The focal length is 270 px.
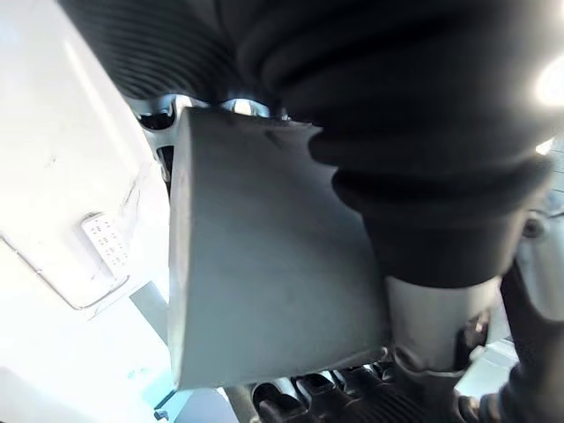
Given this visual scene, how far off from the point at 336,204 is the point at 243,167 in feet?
0.099

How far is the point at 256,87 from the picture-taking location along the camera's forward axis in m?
0.077

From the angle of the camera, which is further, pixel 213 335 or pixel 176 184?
pixel 176 184

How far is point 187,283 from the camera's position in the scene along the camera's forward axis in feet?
0.224

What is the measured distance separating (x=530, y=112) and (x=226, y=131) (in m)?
0.068

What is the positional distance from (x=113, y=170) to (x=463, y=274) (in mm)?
764

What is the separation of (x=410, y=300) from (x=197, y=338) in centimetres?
5.8

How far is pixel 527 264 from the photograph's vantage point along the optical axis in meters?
0.077

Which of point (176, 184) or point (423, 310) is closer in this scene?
point (423, 310)

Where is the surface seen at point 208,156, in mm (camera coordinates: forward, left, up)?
(74, 23, 18)

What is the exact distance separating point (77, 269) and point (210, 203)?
79.3 centimetres

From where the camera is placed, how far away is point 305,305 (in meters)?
0.079

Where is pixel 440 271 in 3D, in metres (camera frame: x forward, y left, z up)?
(0.064, -0.036, -0.013)

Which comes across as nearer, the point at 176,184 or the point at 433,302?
the point at 433,302

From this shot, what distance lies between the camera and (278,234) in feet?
0.249

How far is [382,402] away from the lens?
0.086 meters

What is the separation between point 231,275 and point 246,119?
47 mm

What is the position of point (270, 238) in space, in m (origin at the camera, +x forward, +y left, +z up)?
(0.075, 0.005, -0.005)

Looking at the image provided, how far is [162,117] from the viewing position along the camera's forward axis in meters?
0.092

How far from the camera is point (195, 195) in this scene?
7.1 centimetres

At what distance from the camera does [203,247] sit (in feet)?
0.228
